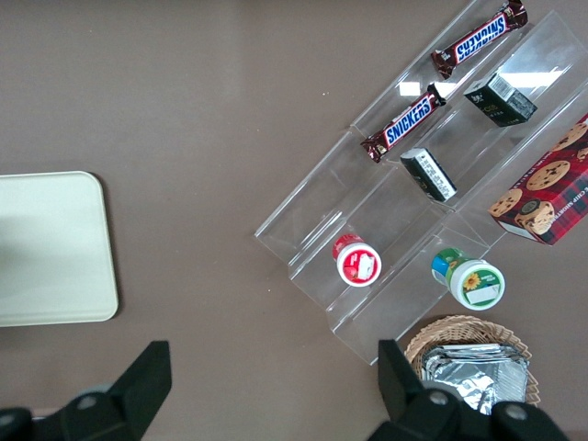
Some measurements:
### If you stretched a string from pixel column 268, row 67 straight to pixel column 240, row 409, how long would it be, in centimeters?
59 centimeters

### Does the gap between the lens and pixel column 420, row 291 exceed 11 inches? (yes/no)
Yes

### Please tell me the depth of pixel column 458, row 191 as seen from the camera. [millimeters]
571 millimeters

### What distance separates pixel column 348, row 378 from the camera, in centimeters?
65 centimeters

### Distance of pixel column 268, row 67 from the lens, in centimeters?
57 centimeters

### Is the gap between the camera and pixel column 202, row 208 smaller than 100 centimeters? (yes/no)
Yes

